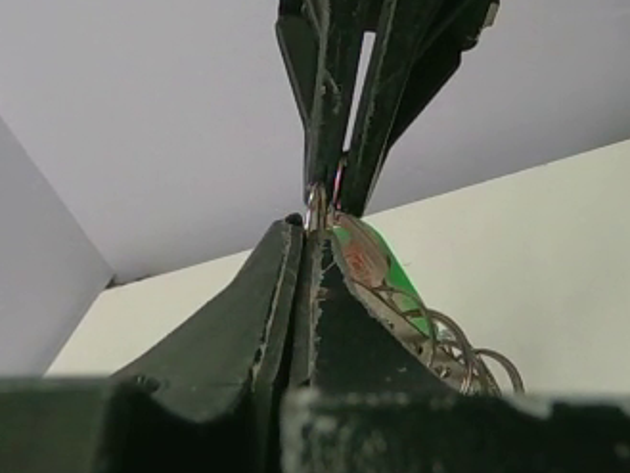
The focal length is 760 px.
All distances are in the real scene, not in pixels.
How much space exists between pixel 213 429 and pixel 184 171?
89.0cm

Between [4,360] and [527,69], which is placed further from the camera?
[4,360]

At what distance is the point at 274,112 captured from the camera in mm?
841

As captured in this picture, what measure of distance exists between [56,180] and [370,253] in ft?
2.88

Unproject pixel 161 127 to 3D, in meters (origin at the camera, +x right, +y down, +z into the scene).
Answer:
(-0.181, -0.130, 0.888)

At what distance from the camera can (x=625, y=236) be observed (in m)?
0.61

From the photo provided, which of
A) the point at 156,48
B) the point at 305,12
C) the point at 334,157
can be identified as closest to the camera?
the point at 334,157

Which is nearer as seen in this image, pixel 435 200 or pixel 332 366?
pixel 332 366

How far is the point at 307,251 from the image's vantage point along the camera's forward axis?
0.13 m

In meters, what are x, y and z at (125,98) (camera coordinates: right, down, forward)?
(-0.222, -0.162, 0.874)

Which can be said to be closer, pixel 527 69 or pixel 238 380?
pixel 238 380

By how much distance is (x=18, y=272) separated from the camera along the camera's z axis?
903 millimetres

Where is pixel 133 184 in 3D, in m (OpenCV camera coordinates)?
(-0.228, -0.066, 0.949)

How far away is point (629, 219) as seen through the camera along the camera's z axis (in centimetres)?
62.2

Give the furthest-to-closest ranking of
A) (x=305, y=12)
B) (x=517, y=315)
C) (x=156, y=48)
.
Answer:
(x=156, y=48), (x=517, y=315), (x=305, y=12)

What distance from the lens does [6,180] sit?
0.91 metres

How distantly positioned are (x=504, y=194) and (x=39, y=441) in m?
0.73

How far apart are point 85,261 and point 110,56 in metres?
0.30

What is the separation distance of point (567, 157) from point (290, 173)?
0.31 metres

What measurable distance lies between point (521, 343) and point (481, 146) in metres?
0.30

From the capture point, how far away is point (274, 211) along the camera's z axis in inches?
36.04

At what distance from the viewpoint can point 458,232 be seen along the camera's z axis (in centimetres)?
72.5

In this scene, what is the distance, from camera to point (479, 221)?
722 mm
